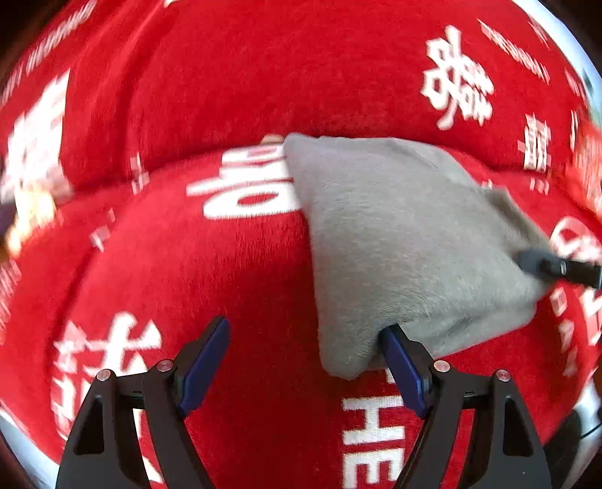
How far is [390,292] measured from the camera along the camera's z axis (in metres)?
0.101

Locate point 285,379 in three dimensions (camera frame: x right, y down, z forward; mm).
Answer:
(-11, 74, 127)

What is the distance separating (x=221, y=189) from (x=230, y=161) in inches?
2.84

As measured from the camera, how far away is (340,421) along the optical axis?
0.110 m

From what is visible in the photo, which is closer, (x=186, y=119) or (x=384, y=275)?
(x=384, y=275)

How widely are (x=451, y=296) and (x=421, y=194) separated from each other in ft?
0.294

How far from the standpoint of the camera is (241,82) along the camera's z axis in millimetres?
248

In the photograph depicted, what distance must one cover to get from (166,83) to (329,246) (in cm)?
34.9

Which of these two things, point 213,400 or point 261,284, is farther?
point 261,284

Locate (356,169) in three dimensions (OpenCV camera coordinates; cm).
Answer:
(4.3, -7.1, 17.4)

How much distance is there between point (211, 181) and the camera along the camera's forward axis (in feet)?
0.917

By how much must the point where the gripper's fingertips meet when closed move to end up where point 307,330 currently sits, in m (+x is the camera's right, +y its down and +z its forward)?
(0.003, 0.013, 0.016)

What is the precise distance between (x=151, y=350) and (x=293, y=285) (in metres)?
0.123

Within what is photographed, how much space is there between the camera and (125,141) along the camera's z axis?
10.88 inches

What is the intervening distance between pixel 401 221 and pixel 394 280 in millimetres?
44

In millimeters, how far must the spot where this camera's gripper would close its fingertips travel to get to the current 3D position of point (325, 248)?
42

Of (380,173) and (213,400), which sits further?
(380,173)

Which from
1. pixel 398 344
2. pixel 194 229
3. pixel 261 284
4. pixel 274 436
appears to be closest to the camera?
pixel 398 344

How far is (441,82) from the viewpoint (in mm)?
248

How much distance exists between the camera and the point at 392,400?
116 millimetres

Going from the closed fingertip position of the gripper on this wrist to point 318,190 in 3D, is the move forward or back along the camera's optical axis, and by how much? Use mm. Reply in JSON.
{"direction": "forward", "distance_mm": 35}

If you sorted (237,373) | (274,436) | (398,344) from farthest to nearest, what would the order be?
(237,373) → (274,436) → (398,344)

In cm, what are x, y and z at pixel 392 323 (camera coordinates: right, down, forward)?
(4.1, 3.0, 9.8)

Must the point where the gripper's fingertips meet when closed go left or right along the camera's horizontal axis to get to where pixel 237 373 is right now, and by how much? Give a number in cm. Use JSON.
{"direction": "left", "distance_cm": 4.2}

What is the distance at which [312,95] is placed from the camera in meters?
0.275

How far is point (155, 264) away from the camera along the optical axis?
0.193 metres
